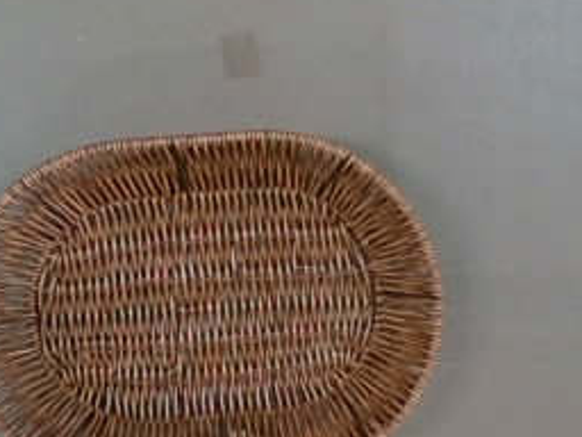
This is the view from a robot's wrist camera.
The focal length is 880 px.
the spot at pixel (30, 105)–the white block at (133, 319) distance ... not in this picture
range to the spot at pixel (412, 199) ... 579 mm
